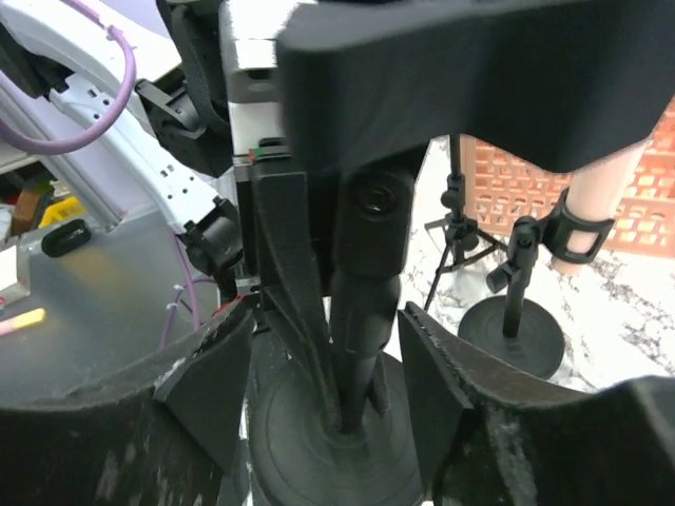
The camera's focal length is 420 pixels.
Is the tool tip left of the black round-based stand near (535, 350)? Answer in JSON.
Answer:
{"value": true}
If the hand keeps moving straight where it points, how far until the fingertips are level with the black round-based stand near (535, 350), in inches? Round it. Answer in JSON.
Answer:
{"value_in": 5}
